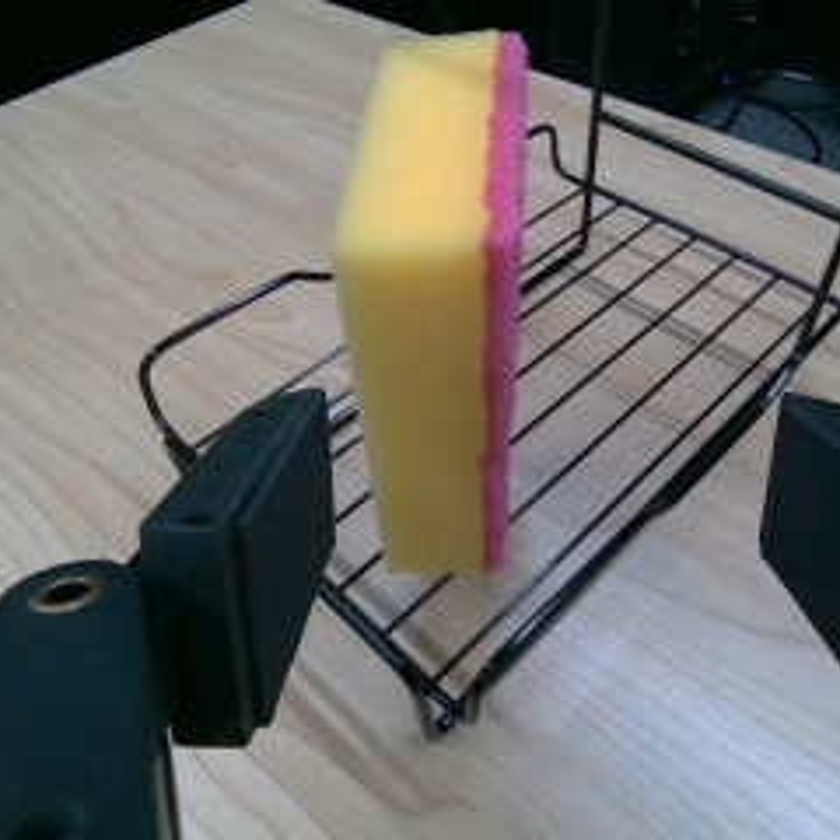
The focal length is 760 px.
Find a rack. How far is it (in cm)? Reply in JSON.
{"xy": [652, 379], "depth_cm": 29.0}
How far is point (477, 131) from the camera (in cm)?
13.2
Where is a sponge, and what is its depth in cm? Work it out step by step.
Location: (425, 253)
Edges: (342, 297), (517, 305)
Apparent span = sqrt((517 - 342)^2 + (305 - 297)^2) = 175 px
Physical span: about 2.9 cm
Depth = focal length * physical span / apparent span = 760 * 2.9 / 175 = 12.6 cm
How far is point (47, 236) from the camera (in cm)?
37.0
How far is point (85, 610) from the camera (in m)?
0.064
